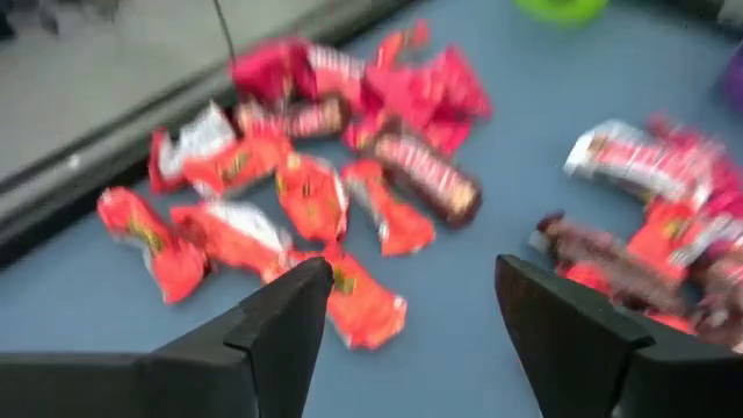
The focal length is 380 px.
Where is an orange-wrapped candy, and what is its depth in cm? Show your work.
Location: (223, 174)
Endpoints: (191, 184), (290, 147)
Size in pixels = √((290 - 191)² + (184 - 147)²) = 106 px
Real size ≈ 6.8 cm
Distance = focal length · real size / size in pixels = 380 · 6.8 / 106 = 24.4 cm
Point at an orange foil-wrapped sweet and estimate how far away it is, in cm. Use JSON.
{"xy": [177, 261], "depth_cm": 20.5}
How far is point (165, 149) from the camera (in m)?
0.24
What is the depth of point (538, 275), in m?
0.09
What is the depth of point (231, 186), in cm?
24.0
